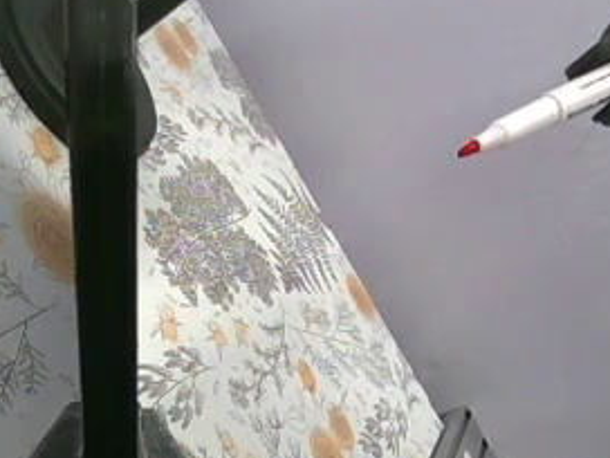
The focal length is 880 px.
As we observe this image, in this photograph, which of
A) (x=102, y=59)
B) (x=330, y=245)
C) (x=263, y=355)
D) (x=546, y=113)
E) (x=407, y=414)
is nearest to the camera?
(x=102, y=59)

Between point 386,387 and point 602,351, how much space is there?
0.653 feet

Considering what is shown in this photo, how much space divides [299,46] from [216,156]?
21.2 cm

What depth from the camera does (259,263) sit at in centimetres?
56.6

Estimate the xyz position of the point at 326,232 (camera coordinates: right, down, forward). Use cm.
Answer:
(1.5, 0.3, 72.3)

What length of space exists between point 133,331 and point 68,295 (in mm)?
295

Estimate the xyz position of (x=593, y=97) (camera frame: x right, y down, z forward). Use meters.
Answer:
(0.082, -0.037, 0.282)

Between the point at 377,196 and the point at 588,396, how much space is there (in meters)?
0.235

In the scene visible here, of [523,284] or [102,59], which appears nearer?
[102,59]

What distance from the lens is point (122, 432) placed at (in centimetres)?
8.6

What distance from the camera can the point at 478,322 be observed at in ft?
2.533

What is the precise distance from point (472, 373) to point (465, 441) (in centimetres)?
6.1

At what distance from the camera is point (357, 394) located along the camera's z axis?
603 mm

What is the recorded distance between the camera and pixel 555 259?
74.8 cm

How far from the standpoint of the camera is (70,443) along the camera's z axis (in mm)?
118

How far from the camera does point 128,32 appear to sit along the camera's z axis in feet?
0.248

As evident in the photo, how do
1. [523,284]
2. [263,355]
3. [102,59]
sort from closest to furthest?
1. [102,59]
2. [263,355]
3. [523,284]

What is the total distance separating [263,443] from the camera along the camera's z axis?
17.69 inches

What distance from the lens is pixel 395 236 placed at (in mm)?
775

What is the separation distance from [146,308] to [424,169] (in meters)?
0.394

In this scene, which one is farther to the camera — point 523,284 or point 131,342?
point 523,284

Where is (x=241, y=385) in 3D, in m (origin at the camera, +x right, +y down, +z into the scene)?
(-0.033, 0.082, 0.462)

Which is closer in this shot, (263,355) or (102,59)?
(102,59)
